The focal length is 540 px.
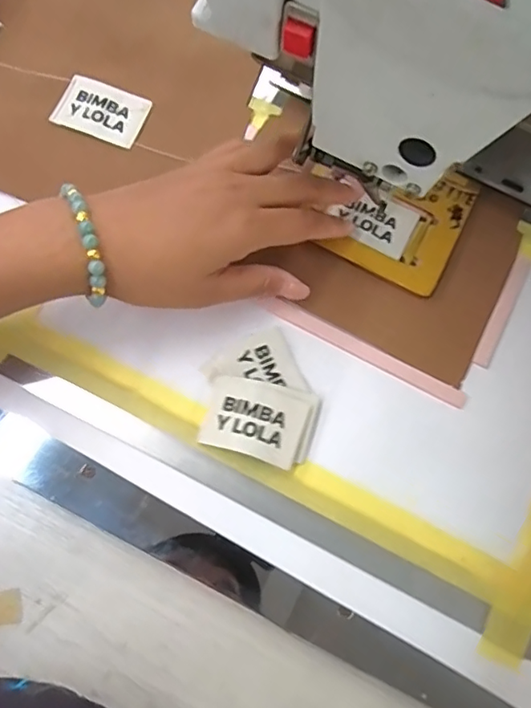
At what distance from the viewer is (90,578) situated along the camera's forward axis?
1.009 ft

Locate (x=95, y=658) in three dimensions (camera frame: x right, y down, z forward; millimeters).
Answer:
(-93, 167, 296)

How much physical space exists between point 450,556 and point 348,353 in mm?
129

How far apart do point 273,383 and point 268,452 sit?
42mm

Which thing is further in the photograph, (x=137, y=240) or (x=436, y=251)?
(x=436, y=251)

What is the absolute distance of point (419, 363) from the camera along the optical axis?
1.102 ft

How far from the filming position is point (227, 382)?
1.042 ft

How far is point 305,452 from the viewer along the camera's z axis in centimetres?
30.9

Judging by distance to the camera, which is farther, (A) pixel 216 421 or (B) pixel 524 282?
(B) pixel 524 282

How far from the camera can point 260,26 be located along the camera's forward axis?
0.755 feet

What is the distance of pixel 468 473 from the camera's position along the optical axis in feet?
1.03

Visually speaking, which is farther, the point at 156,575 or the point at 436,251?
the point at 436,251

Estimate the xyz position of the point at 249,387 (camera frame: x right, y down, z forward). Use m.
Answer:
(-0.009, 0.019, 0.315)

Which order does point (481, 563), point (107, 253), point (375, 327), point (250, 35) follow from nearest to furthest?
point (250, 35) < point (107, 253) < point (481, 563) < point (375, 327)

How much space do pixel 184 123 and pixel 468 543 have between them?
322 mm

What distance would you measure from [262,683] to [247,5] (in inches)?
13.14

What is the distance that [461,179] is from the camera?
0.36m

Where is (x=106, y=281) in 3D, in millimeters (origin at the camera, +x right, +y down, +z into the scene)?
(-80, -37, 272)

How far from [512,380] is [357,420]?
10.1cm

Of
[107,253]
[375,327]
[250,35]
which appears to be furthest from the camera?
[375,327]

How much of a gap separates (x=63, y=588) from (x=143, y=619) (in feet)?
0.16

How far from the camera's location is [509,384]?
0.33 metres

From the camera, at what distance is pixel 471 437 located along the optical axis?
32.0 cm
